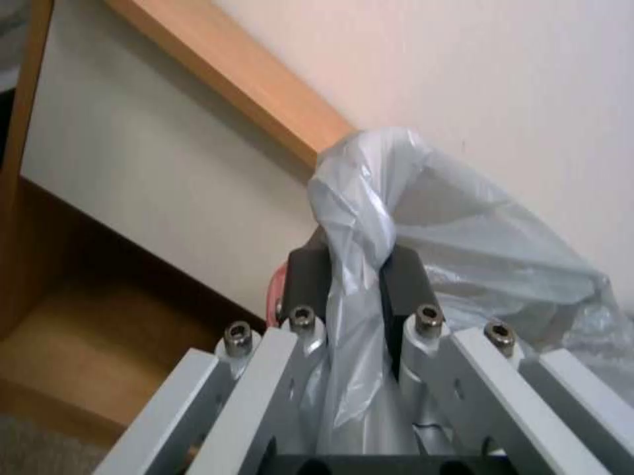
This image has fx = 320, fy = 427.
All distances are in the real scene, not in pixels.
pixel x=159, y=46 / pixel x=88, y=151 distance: 0.102 m
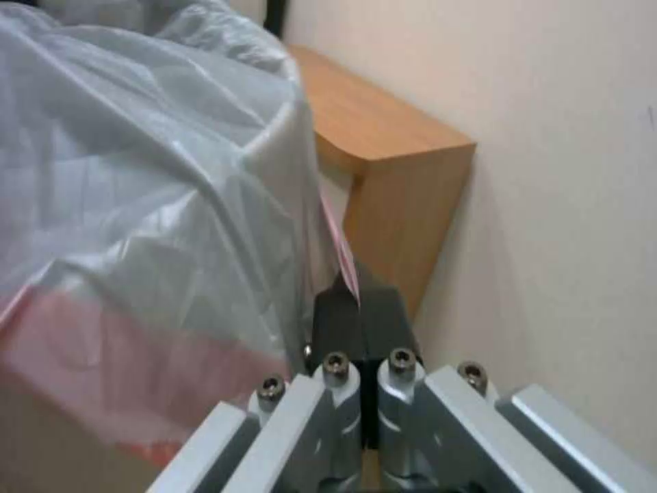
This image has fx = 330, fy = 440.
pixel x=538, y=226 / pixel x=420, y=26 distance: 0.323 m
